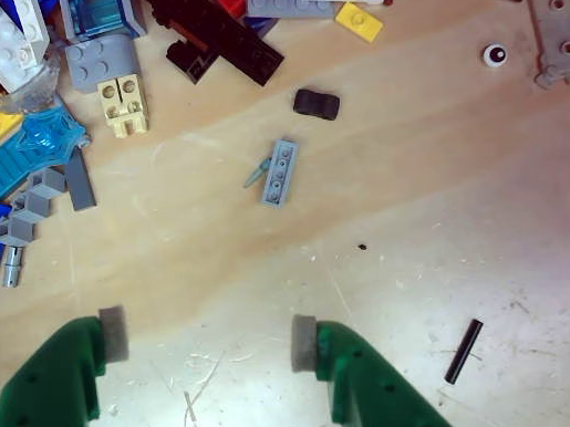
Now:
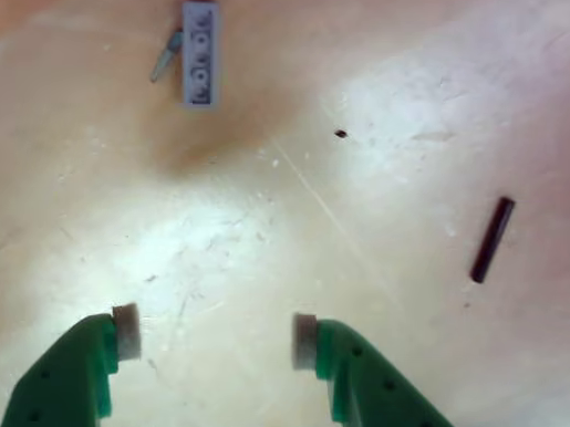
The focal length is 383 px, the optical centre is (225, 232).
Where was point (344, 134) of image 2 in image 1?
[365, 247]
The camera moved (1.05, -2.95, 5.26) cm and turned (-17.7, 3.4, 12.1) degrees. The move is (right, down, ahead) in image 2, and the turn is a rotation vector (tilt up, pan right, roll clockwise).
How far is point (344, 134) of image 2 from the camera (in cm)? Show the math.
In image 1: (365, 247)
Lens distortion: small
Corrected for the turn = (365, 247) rotated by (17.7, -3.4, -12.1) degrees = (333, 99)
Parallax in y = 99 - 134 = -35 px
Pixels from centre = 99 - 232 = -133 px
Depth = (focal length * move down - pixels from centre * move ahead) / parallax = (383 * (-2.95) - (-133) * 5.26) / (-35) = (-1129.85 - (-699.58)) / (-35) = -430.27 / (-35) = 12.3 cm
